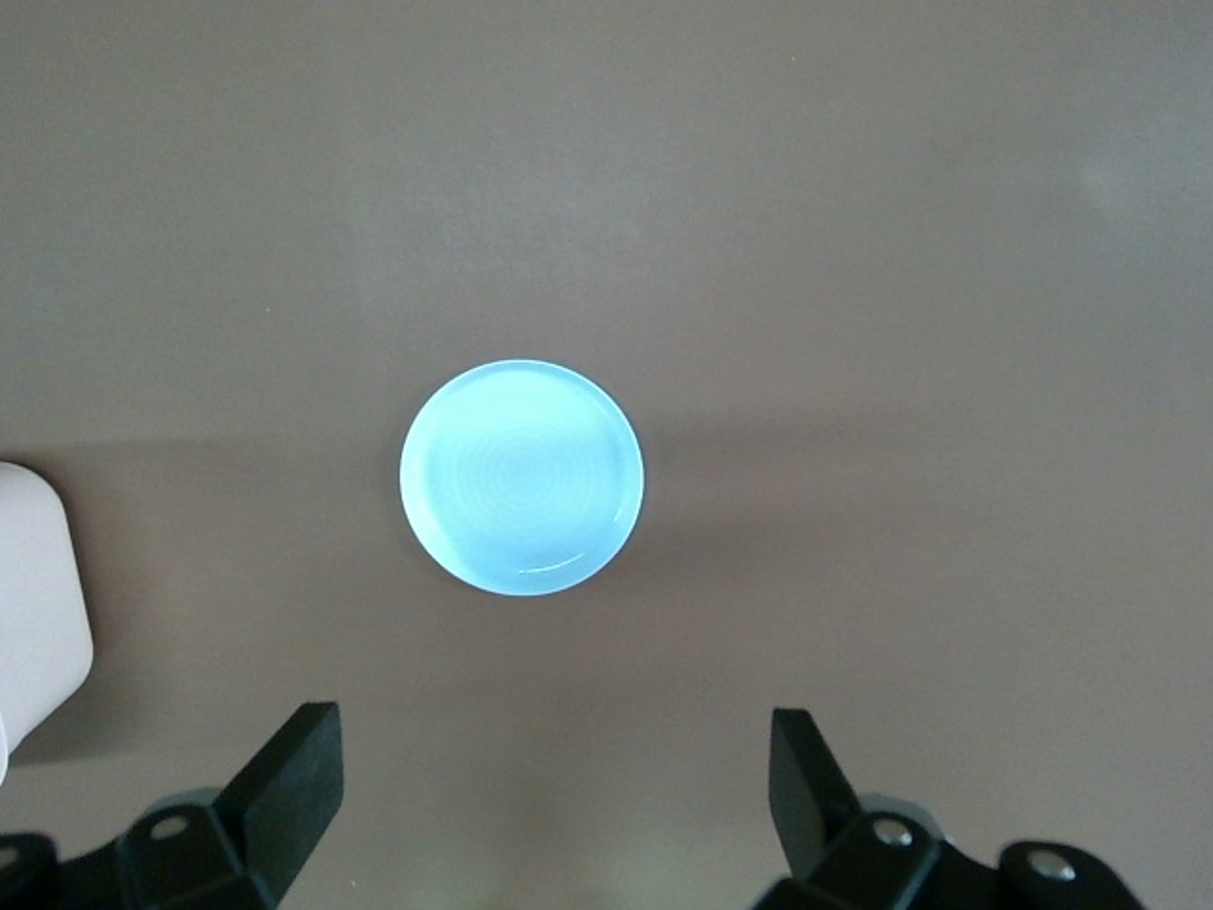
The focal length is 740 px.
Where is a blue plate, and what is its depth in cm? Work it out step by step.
Pixel: (520, 459)
Edge pixels: (400, 477), (643, 477)
Size in pixels = 643 − 400 = 243 px
Actual size ≈ 18.6 cm
Depth = focal length × actual size / size in pixels = 740 × 18.6 / 243 = 56.6 cm
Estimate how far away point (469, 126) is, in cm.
52.8
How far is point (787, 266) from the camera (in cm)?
55.7
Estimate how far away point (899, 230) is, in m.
0.56
